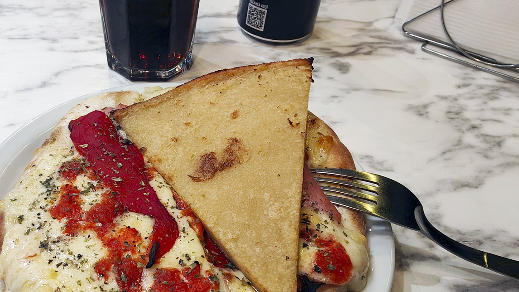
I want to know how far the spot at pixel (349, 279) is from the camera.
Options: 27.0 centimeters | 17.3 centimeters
27.0 centimeters
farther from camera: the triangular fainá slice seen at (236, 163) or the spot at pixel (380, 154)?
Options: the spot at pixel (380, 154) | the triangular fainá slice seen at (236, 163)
the spot at pixel (380, 154)
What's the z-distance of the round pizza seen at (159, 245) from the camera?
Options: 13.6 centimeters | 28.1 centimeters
28.1 centimeters
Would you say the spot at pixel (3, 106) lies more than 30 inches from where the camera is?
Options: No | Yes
No
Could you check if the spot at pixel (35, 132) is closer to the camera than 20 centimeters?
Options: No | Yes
No
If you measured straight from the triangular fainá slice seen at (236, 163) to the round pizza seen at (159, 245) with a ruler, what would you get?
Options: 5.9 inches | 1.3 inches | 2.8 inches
2.8 inches
